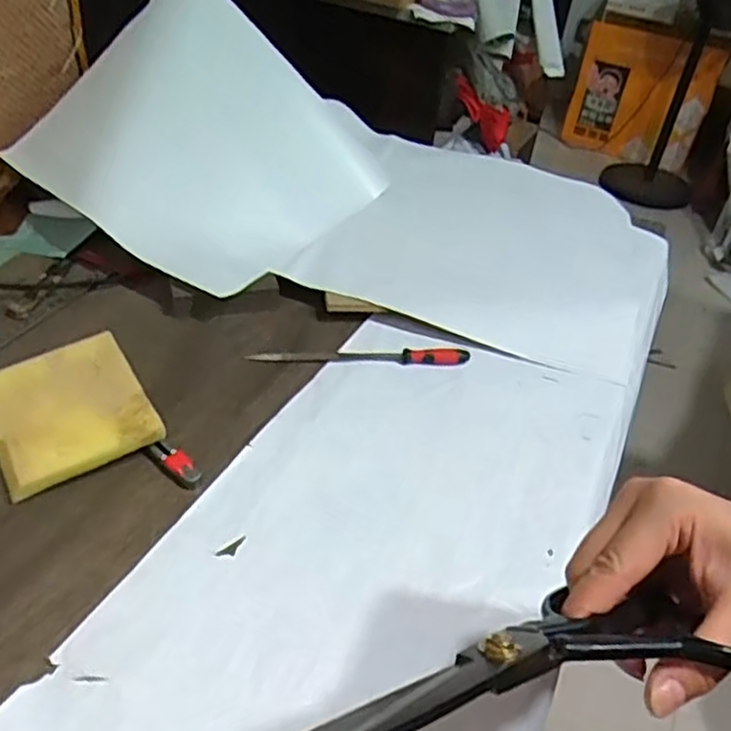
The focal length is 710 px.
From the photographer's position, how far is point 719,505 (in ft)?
1.065

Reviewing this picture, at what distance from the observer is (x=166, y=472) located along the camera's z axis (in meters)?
0.508

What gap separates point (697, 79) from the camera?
2.410 meters

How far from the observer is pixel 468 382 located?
614 millimetres

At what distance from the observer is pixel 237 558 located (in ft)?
1.521

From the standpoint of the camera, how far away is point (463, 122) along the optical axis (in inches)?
60.84

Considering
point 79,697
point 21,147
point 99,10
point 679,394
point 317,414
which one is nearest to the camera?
point 79,697

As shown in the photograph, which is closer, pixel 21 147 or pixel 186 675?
pixel 186 675

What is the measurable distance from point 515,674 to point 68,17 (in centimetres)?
83.5

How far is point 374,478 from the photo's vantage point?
1.706ft

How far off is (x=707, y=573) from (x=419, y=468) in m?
0.249

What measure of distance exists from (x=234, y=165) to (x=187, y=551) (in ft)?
1.407

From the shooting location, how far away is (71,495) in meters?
0.486

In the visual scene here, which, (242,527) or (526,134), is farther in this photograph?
(526,134)

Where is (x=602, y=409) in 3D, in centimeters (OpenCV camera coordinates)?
(20.4, 3.8, 61.4)

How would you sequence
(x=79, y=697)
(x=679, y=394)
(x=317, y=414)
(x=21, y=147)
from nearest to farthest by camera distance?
(x=79, y=697)
(x=317, y=414)
(x=21, y=147)
(x=679, y=394)

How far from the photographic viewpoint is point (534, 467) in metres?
0.555

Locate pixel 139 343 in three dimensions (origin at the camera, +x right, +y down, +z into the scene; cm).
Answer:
(-18.8, -1.8, 58.6)

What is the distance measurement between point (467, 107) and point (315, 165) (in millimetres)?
919

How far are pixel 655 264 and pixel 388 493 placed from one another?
54.8cm

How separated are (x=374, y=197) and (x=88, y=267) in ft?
1.055

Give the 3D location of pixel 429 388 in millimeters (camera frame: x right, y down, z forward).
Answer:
(54, 20, 602)
